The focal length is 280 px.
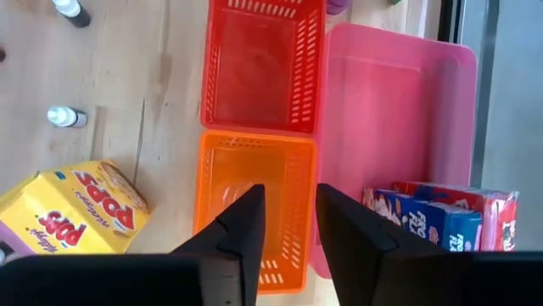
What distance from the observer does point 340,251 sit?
0.08 metres

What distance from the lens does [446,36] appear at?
0.37 m

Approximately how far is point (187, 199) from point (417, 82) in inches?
12.89

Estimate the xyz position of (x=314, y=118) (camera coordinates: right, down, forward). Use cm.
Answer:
(4.3, -3.4, 27.4)

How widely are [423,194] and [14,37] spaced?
44.5 centimetres

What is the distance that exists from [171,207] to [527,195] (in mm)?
1948

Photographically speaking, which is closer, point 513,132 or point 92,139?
point 92,139

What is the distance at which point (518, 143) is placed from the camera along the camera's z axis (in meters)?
1.49

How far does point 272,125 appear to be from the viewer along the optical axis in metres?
0.32

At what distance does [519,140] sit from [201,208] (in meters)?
1.88

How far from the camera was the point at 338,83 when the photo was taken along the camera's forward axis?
13.46 inches

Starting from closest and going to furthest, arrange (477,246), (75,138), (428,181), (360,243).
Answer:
(360,243) < (477,246) < (75,138) < (428,181)

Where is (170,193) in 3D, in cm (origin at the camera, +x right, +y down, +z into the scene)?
(-10.8, 4.4, 29.7)

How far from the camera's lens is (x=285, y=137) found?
26.7 cm

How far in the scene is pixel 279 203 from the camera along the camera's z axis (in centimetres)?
32.4

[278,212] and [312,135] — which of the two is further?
[278,212]

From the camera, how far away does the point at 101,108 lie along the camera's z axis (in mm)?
280
